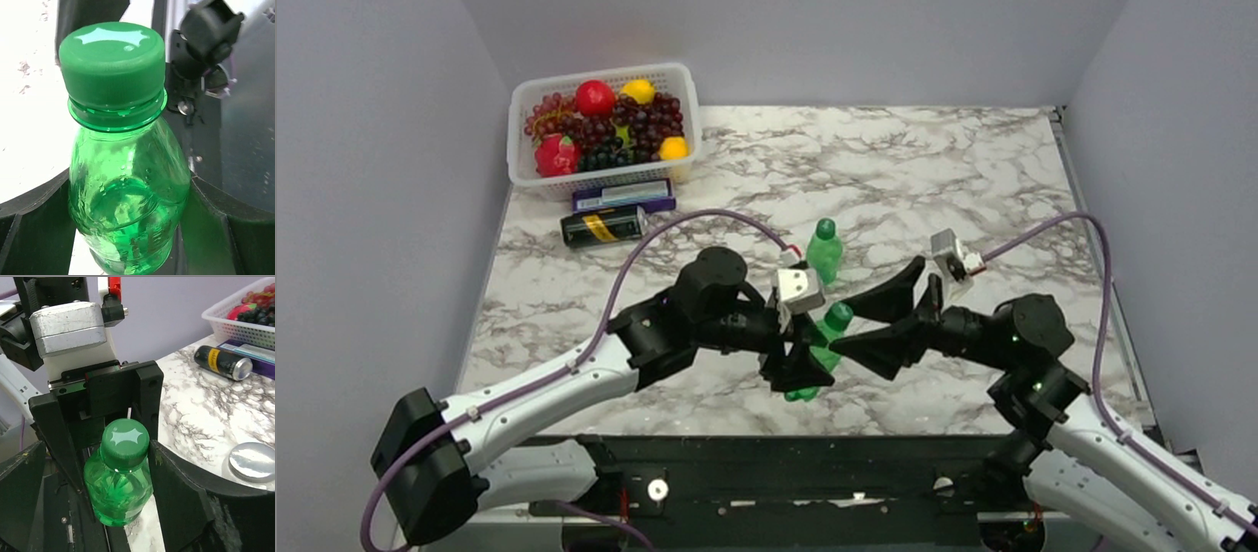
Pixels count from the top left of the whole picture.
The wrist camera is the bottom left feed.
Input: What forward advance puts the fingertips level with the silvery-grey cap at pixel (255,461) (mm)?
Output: 45 mm
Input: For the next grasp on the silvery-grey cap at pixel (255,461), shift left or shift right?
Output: right
